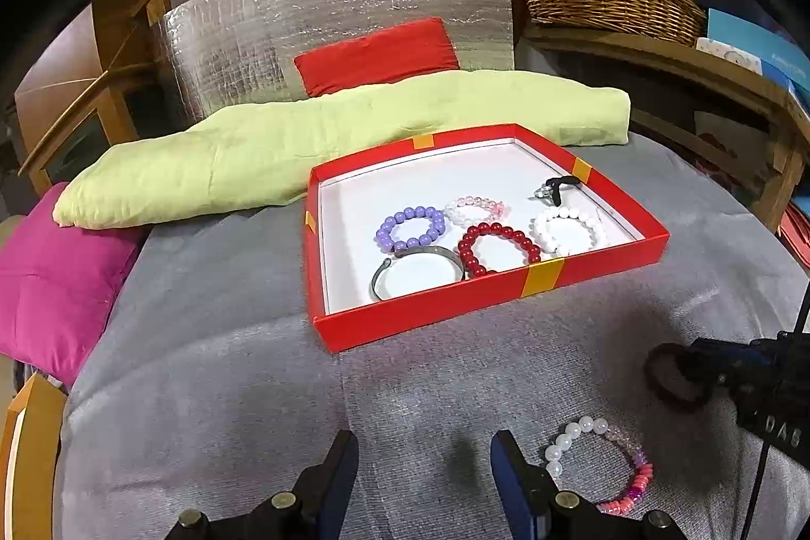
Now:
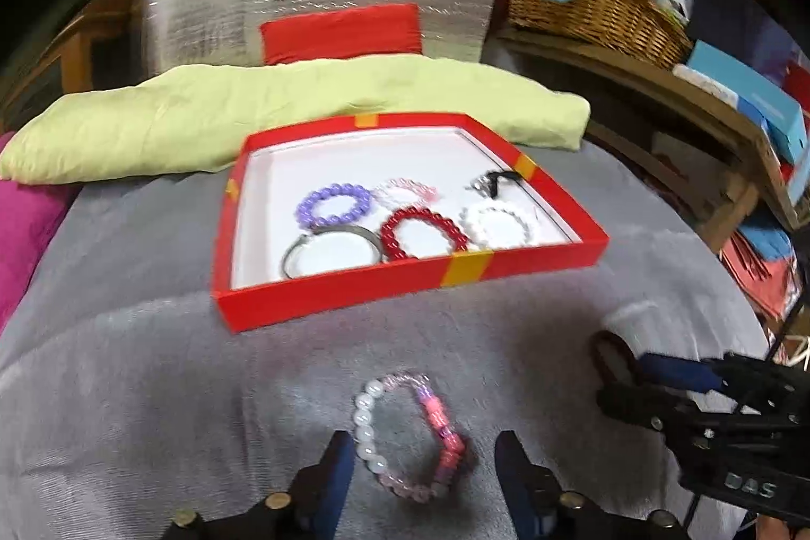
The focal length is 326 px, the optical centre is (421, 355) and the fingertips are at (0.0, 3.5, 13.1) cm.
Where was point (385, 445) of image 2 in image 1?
[482, 445]
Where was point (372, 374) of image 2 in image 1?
[466, 382]
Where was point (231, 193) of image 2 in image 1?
[310, 225]
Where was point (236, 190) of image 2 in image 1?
[314, 221]
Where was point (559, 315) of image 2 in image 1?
[632, 313]
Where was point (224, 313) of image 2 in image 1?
[321, 335]
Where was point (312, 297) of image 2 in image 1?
[403, 316]
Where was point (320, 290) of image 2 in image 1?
[411, 309]
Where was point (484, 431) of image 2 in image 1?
[571, 427]
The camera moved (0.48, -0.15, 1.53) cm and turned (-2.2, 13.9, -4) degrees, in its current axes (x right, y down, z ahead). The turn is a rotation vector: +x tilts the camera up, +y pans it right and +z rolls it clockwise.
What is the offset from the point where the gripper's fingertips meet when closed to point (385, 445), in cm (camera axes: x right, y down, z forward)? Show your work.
In image 1: (482, 445)
Lens distortion: small
With the camera's turn undone = (482, 445) rotated by (2.2, -13.9, 4) degrees = (396, 432)
Disparity in y = 432 - 445 = -13 px
Pixels from centre = 432 - 355 = 77 px
Depth = (focal length * move down - pixels from centre * move ahead) / disparity = (326 * (-0.15) - 77 * 1.53) / (-13) = (-48.9 - 117.81) / (-13) = -166.71 / (-13) = 12.8 cm
Right of the camera = (x - centre x) * depth / focal length = (385 - 421) * 12.8 / 326 = -1.4 cm
Down from the camera = (y - centre y) * depth / focal length = (445 - 355) * 12.8 / 326 = 3.5 cm
From the fingertips = (right, down, depth) - fingertips = (-1.4, 3.5, 12.8) - (0.0, 3.5, 13.1) = (-1.4, 0.0, -0.3) cm
Would closing now pinch that exact spot? yes
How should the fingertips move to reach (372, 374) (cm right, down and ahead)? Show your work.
In image 1: (466, 382)
Lens distortion: too large to triangulate
Depth by eye ≈ 15.6 cm
Right of the camera = (x - centre x) * depth / focal length = (372 - 421) * 15.6 / 326 = -2.3 cm
Down from the camera = (y - centre y) * depth / focal length = (374 - 355) * 15.6 / 326 = 0.9 cm
From the fingertips = (right, down, depth) - fingertips = (-2.3, 0.9, 15.6) - (0.0, 3.5, 13.1) = (-2.3, -2.6, 2.5) cm
Would closing now pinch that exact spot? no
